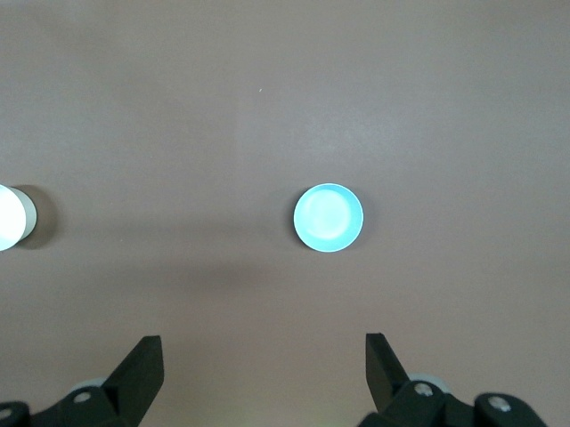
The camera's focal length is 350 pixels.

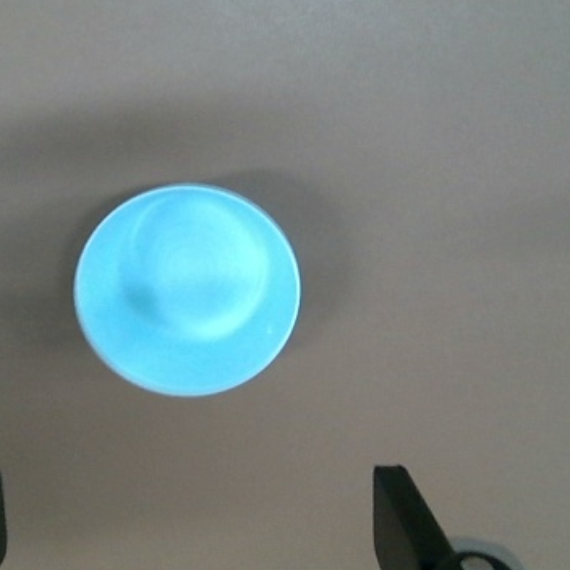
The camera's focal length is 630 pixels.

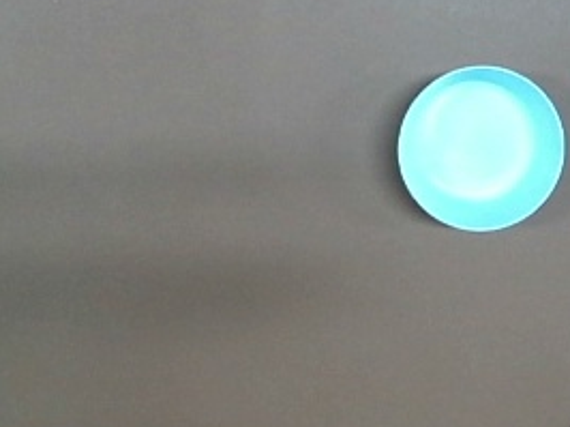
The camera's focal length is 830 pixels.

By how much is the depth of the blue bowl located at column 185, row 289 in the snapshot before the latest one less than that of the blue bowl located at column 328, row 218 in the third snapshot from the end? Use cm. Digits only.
25.5

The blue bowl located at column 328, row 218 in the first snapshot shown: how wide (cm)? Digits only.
12.5

